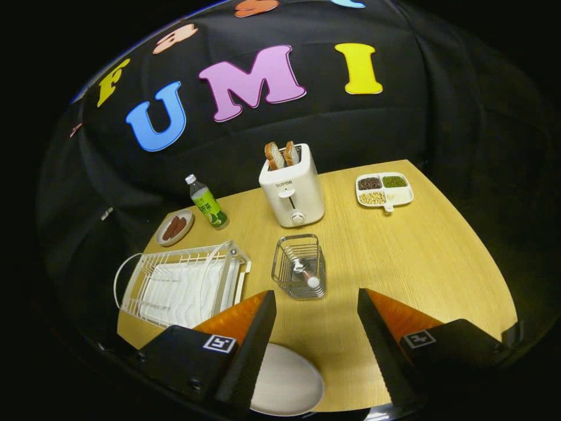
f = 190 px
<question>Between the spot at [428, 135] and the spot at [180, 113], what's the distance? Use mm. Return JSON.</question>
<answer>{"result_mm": 1064}</answer>
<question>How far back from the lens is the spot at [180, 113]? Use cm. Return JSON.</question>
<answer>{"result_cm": 58.5}</answer>
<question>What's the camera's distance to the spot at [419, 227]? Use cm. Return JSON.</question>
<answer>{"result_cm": 33.3}</answer>
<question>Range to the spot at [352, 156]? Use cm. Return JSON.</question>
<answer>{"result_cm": 71.6}</answer>
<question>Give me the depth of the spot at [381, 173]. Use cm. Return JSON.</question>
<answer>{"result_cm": 51.3}</answer>
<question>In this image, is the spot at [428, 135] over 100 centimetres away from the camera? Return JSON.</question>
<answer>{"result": false}</answer>
